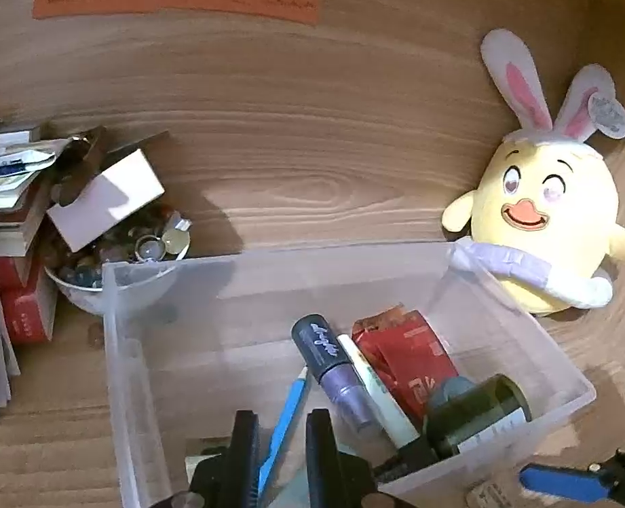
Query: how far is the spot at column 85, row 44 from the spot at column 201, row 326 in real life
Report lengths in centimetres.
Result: 22.0 centimetres
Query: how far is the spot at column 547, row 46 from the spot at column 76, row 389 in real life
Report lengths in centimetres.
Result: 54.0 centimetres
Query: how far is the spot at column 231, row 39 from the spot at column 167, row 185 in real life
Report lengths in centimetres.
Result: 12.8 centimetres
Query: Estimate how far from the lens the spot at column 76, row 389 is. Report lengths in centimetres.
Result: 22.5 centimetres
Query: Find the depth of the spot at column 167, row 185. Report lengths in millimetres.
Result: 324 millimetres
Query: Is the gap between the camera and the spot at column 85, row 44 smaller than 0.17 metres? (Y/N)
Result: N
